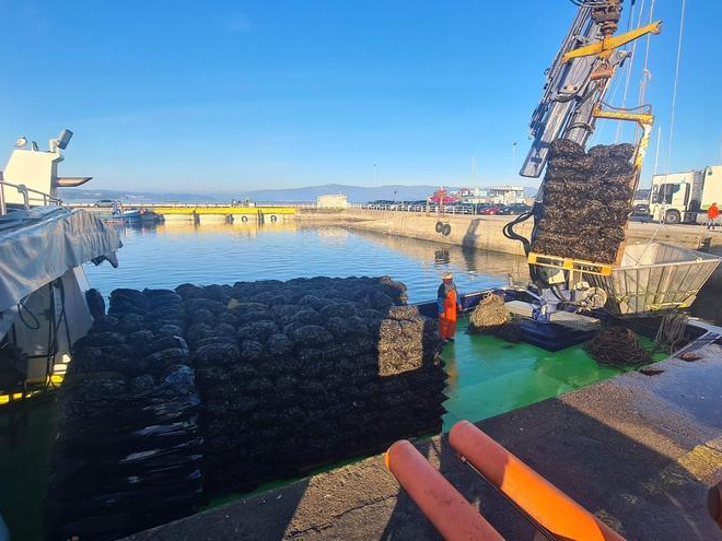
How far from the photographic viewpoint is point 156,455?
3.66 metres

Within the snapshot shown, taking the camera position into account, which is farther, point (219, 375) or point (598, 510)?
point (219, 375)

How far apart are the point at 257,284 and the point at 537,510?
6984 mm

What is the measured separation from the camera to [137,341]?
4596 mm

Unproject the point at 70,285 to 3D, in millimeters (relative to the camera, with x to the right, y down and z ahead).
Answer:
(-4632, 248, 6706)

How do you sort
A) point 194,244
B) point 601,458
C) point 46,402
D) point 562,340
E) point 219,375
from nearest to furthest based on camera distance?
point 601,458 → point 219,375 → point 46,402 → point 562,340 → point 194,244

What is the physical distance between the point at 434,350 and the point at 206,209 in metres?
58.6

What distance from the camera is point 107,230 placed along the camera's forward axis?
716 centimetres

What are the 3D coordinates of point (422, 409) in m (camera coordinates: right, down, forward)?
(0.78, 1.73, 4.88)

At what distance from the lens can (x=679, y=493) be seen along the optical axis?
2.70 meters

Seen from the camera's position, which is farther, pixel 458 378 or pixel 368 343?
pixel 458 378

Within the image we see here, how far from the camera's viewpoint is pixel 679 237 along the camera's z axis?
1640 centimetres

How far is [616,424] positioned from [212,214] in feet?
195

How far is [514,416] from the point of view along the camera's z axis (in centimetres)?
367

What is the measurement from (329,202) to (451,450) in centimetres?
6854

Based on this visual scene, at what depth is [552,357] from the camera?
7570 millimetres

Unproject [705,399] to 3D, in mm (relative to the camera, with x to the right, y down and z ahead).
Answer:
(3758, 1410, 4038)

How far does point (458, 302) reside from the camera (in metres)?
10.2

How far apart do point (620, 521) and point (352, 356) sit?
9.17ft

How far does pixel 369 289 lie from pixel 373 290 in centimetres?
8

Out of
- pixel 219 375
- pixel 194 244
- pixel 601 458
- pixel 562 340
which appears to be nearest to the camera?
pixel 601 458

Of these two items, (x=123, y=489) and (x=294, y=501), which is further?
(x=123, y=489)

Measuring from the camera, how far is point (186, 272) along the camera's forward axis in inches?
809
